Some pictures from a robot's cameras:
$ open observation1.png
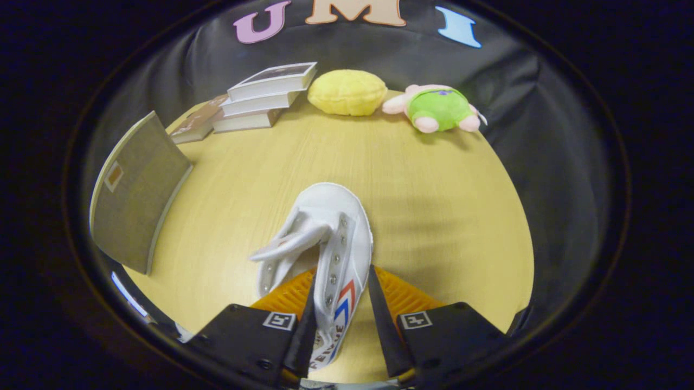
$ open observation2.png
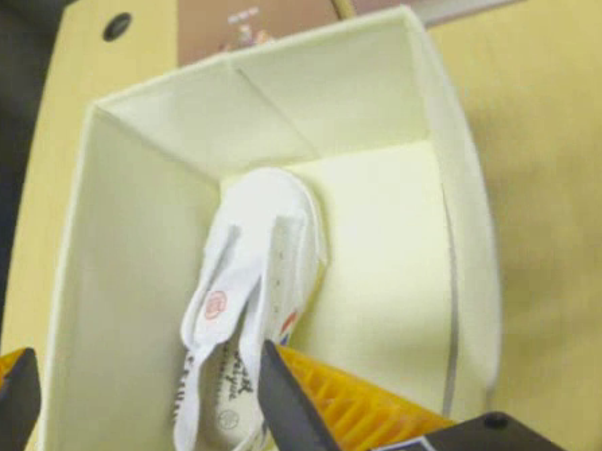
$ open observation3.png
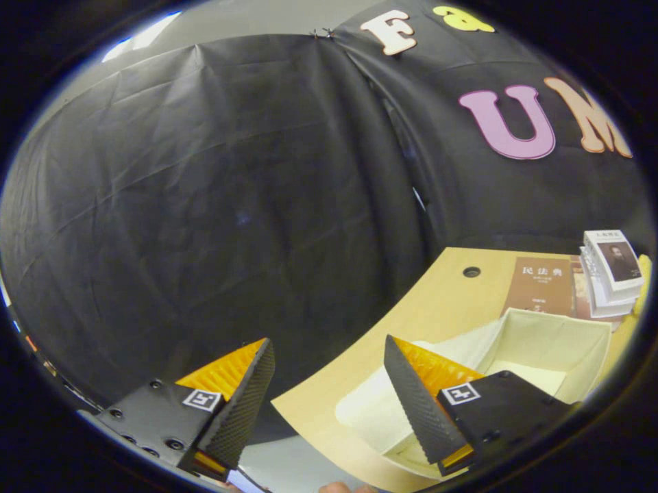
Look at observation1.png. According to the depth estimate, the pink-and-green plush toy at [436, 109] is 10.2 in from the camera.
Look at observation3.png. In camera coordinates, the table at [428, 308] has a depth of 19.6 in.
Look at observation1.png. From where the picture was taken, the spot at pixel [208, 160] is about 10.2 in away.
